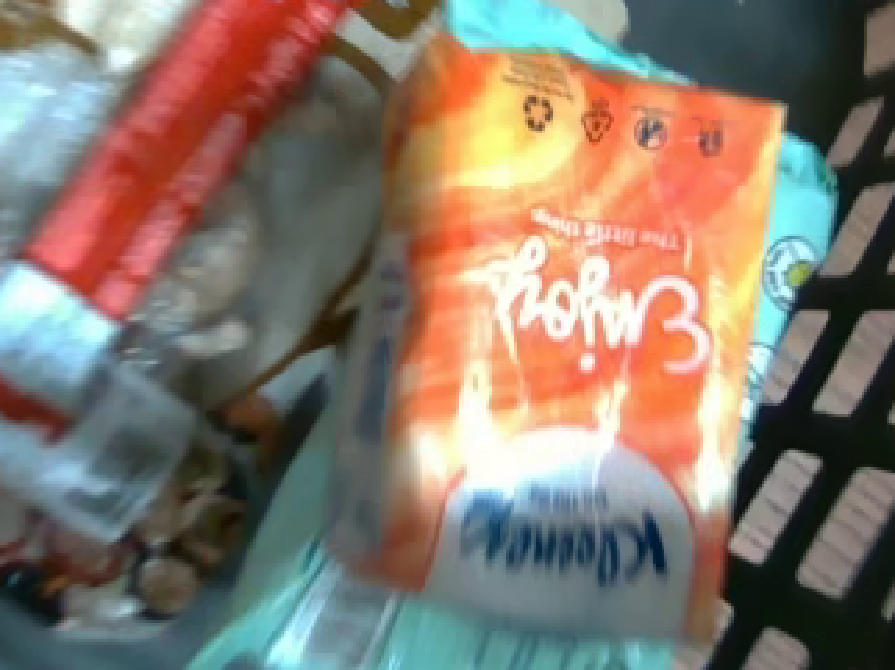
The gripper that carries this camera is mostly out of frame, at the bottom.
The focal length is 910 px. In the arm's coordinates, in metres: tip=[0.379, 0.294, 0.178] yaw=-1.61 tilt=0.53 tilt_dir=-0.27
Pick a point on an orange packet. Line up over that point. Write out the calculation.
Orange packet: at (562, 360)
Where the gripper would land: (351, 596)
Error right in the picture ~ 0.026 m
Error up in the picture ~ 0.032 m
Picture right, in the arm's axes = (cos(yaw), sin(yaw)) = (cos(-1.61), sin(-1.61)) = (-0.039, -0.999)
Picture up, in the arm's axes = (-sin(yaw), cos(yaw)) = (0.999, -0.039)
Move = error right * picture right + error up * picture up = 0.026 * (-0.039, -0.999) + 0.032 * (0.999, -0.039) = (0.031, -0.027) m
Goal = tip + move = (0.379, 0.294) + (0.031, -0.027) = (0.410, 0.267) m
Distance to move = sqrt(0.031**2 + (-0.027)**2) = 0.041 m
Lined up to begin with (within 0.02 m)? 0.041 >= 0.02, so no
